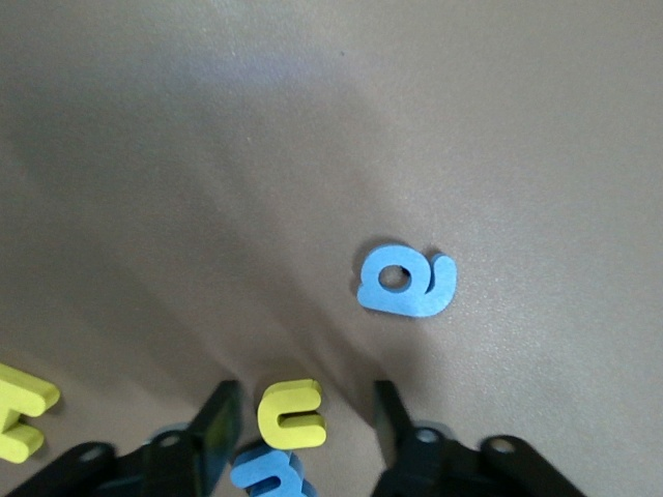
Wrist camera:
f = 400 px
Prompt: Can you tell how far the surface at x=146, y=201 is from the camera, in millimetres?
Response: 144

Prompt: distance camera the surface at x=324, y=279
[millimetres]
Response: 147

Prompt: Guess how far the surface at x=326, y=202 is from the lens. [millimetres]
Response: 143

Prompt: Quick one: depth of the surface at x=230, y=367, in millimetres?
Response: 152

